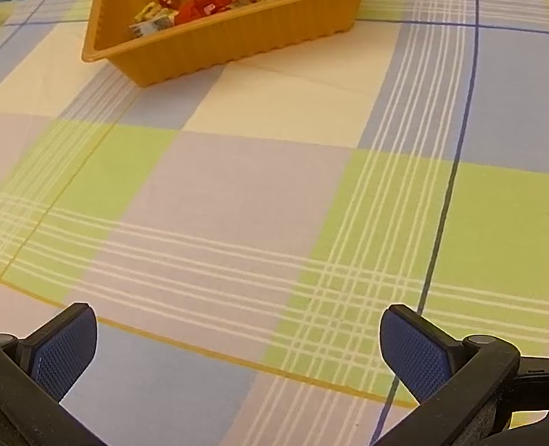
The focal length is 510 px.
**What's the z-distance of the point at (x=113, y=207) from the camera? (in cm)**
37.9 cm

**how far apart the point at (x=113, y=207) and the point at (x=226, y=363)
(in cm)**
16.2 cm

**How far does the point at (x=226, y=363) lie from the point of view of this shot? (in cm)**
28.5 cm

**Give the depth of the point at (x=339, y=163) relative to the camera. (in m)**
0.361 m

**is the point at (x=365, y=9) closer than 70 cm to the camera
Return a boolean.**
True

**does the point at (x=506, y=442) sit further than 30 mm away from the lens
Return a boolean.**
True

